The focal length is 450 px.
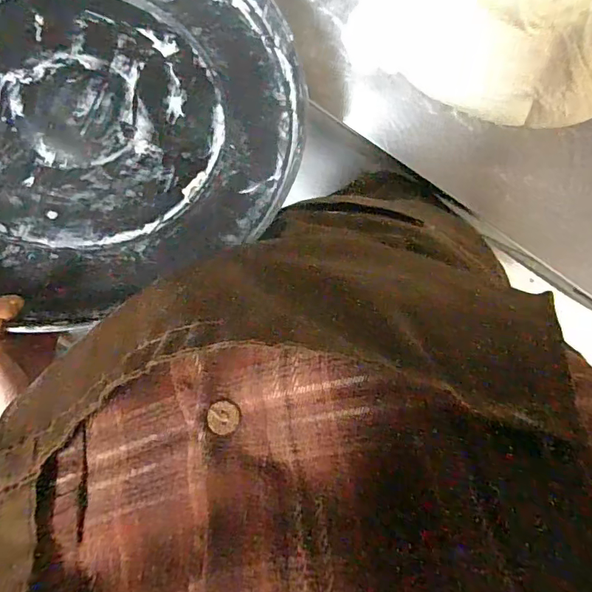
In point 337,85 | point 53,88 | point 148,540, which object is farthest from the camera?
point 337,85

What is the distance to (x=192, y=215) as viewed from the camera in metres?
0.412

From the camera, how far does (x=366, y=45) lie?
49.6 centimetres

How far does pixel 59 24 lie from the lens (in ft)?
1.324

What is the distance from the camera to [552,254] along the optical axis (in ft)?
1.736

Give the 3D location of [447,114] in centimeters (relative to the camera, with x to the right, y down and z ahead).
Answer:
(18.2, -21.9, 51.8)

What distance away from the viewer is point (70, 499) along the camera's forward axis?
6.95 inches

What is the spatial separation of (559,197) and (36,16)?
588mm

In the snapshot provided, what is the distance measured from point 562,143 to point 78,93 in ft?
1.710

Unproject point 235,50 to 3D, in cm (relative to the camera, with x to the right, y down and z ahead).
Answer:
(-6.2, -25.2, 43.7)

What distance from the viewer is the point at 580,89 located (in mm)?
455

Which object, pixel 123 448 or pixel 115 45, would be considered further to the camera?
pixel 115 45

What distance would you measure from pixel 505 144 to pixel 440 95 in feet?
0.324

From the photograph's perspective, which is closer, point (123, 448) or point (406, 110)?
point (123, 448)

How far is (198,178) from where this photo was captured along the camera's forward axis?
1.380ft

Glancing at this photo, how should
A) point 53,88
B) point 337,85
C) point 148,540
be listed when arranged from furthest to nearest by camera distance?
point 337,85 > point 53,88 > point 148,540

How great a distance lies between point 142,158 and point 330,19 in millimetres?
284

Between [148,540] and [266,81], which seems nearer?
[148,540]

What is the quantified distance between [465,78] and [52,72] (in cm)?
43.1

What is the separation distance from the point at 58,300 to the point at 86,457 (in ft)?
0.687

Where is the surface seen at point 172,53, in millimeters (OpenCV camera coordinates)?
(-124, -244, 430)

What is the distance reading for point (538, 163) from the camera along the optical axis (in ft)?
1.699

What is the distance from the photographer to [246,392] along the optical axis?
179mm
